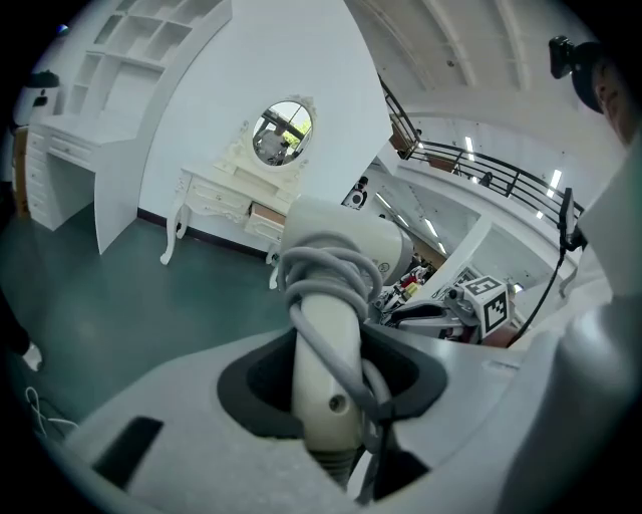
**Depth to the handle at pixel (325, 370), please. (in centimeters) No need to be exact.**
8

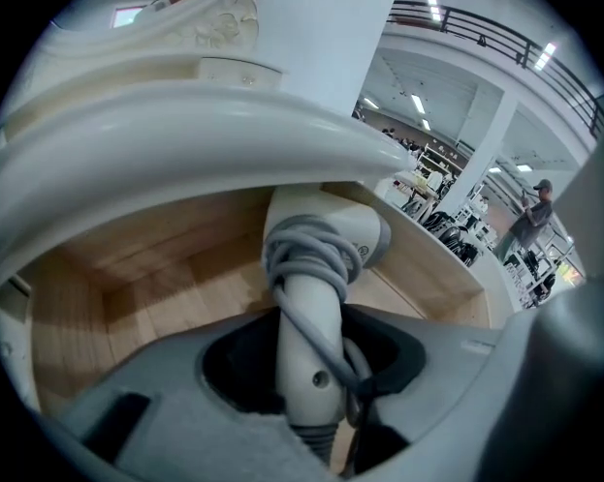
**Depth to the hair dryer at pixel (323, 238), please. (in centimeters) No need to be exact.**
10

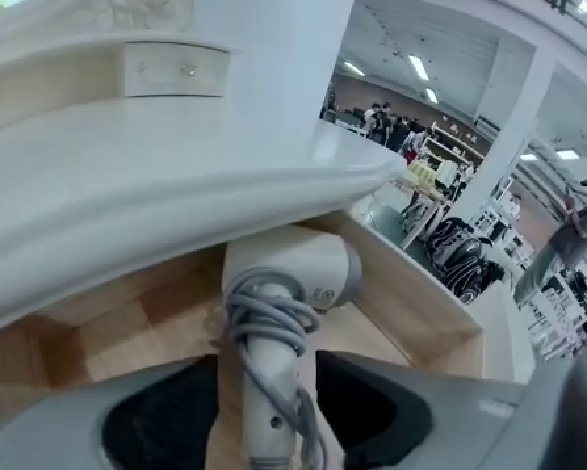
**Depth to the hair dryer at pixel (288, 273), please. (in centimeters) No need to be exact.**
15

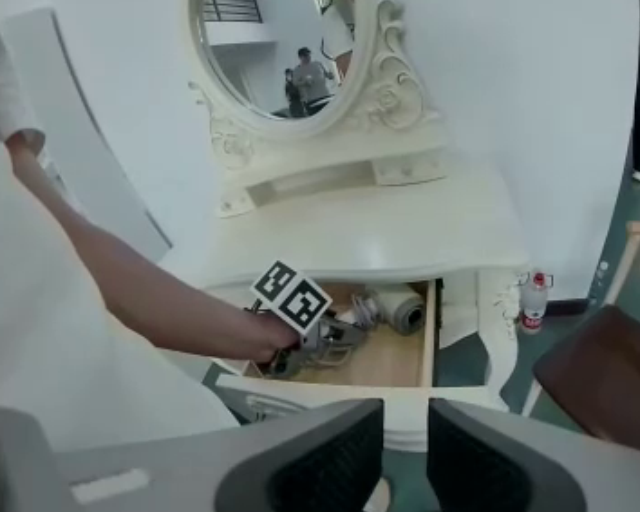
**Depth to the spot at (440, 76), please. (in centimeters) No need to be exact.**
56

